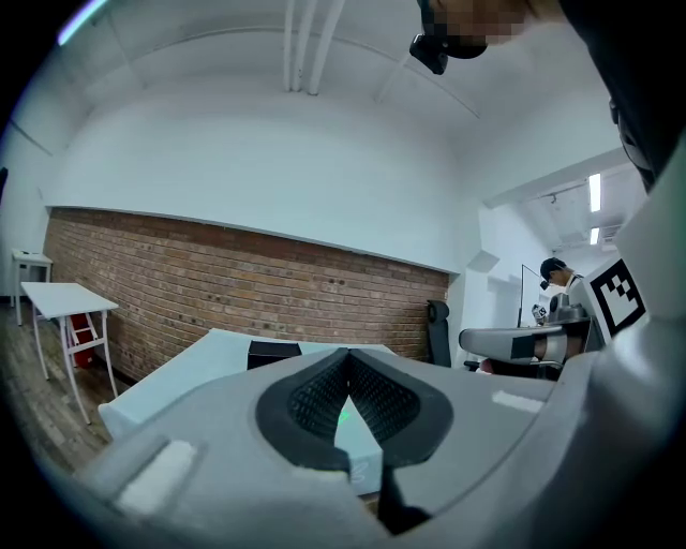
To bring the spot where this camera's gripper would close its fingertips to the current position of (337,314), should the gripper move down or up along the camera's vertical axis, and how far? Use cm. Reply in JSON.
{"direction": "down", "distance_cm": 24.3}

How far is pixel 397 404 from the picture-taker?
0.058 m

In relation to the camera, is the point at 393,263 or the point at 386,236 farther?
the point at 393,263

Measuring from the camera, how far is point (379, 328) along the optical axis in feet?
3.809

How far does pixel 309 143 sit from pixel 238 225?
74.1 cm

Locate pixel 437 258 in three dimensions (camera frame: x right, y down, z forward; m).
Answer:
(0.757, -0.100, 1.205)

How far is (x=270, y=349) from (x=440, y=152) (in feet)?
7.296

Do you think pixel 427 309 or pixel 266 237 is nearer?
pixel 266 237

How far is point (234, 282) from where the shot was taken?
0.895 m

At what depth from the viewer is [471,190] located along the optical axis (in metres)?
1.279

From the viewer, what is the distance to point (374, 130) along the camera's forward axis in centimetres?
111.1

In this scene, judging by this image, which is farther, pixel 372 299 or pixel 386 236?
pixel 372 299

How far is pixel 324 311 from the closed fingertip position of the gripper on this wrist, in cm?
97.6

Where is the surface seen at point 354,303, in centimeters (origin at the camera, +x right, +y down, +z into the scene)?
(6.8, 23.0, 111.6)

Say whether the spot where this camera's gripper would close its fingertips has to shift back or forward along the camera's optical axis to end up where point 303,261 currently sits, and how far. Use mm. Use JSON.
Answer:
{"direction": "forward", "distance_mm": 923}

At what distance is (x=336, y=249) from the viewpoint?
1101 mm

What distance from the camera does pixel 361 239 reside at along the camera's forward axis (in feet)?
3.327

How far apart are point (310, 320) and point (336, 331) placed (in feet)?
0.645

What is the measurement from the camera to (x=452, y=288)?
135.1 cm

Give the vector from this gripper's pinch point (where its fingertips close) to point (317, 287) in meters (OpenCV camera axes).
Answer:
(-0.184, 0.056, 0.940)

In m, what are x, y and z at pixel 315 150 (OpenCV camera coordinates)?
(-0.199, -0.831, 0.952)

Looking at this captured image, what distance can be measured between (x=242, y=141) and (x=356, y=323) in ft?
4.942

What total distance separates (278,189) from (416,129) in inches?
61.56

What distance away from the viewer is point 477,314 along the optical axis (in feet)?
4.131

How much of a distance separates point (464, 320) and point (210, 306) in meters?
1.943
